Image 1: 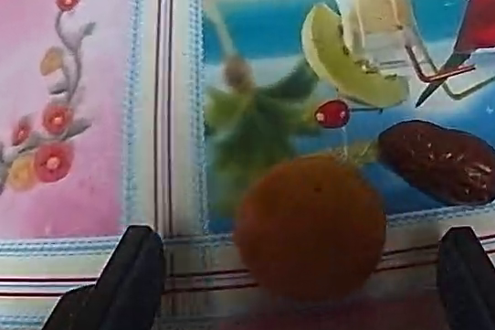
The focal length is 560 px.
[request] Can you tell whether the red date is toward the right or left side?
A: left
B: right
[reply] B
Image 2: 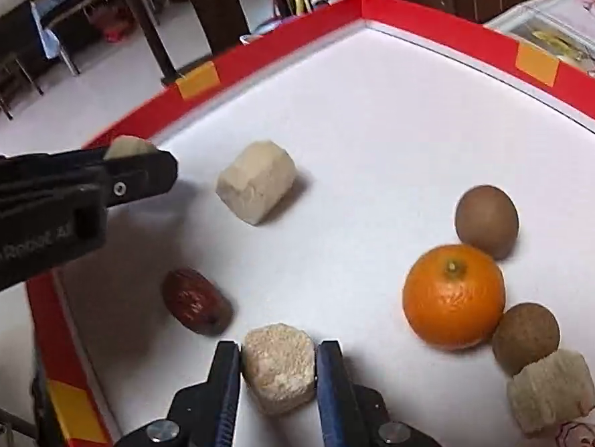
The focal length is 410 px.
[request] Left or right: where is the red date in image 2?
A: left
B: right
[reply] A
